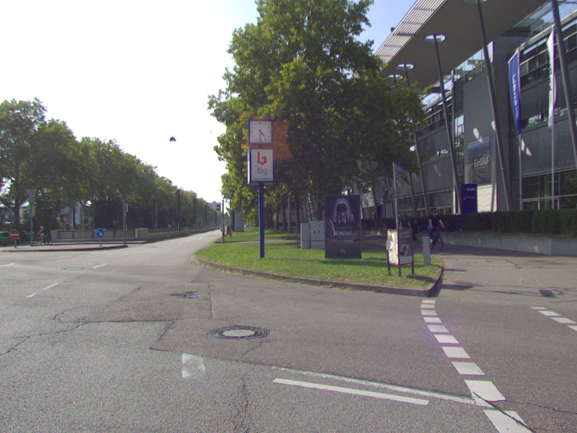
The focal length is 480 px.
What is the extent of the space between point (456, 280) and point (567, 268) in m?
4.13

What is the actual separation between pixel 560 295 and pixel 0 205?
6143 centimetres

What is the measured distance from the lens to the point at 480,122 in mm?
46988

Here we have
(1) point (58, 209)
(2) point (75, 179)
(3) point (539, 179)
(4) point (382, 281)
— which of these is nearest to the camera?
(4) point (382, 281)

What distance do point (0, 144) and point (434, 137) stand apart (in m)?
52.6

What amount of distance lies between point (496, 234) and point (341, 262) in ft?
35.7

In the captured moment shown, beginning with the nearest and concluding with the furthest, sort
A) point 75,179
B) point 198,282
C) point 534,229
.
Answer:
1. point 198,282
2. point 534,229
3. point 75,179

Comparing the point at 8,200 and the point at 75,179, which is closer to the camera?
the point at 8,200

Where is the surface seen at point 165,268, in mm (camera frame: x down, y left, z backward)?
(1772, 4262, -16702)

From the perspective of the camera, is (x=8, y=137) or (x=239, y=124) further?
(x=8, y=137)

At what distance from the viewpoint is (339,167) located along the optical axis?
28052 mm

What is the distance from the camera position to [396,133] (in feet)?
90.7

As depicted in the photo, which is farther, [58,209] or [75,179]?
[58,209]

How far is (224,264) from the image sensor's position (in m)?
17.3

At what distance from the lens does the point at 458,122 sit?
53.7m

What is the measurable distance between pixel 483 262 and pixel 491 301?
7217mm

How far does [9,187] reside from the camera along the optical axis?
70.0 meters

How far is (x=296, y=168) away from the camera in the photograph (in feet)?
92.1

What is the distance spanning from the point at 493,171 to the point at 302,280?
126 feet

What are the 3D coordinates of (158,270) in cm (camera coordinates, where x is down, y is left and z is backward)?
(177, 436, -1622)

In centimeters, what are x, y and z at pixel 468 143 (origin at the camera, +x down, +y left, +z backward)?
(-736, -1879, -4984)

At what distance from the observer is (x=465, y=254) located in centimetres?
2073

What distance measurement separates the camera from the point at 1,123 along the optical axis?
5678 centimetres
